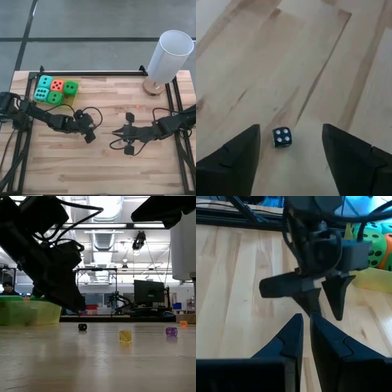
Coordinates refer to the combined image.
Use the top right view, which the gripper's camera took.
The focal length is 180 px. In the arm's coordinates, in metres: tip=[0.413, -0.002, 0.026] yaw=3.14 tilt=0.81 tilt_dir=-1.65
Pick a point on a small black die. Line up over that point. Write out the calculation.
Small black die: pixel (283, 137)
Spot straight below the gripper: (286, 142)
Error right in the picture ≈ -0.002 m
Error up in the picture ≈ 0.004 m
Picture right, in the arm's axes = (cos(yaw), sin(yaw)) = (cos(3.14), sin(3.14)) = (-1.000, 0.002)
Picture up, in the arm's axes = (-sin(yaw), cos(yaw)) = (-0.002, -1.000)
Move = error right × picture right + error up × picture up = -0.002 × (-1.000, 0.002) + 0.004 × (-0.002, -1.000) = (0.002, -0.004) m
New position = tip + move = (0.413, -0.002) + (0.002, -0.004) = (0.415, -0.006) m
Distance to move = √(0.002² + (-0.004)²) = 0.004 m
Lined up to begin with (within 0.02 m)? 0.004 < 0.02, so yes
